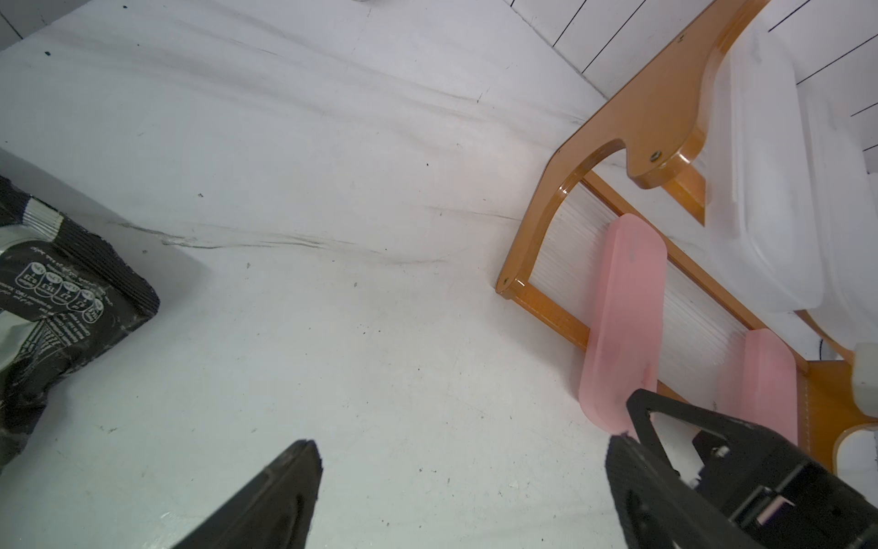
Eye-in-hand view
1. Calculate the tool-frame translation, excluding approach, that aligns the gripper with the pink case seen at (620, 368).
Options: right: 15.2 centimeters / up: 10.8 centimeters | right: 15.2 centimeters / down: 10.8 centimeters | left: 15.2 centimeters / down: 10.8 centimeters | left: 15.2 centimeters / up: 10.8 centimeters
right: 15.2 centimeters / down: 10.8 centimeters
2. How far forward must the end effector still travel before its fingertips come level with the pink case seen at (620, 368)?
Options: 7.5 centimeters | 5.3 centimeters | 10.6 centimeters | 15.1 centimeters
15.1 centimeters
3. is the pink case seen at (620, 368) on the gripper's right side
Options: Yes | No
Yes
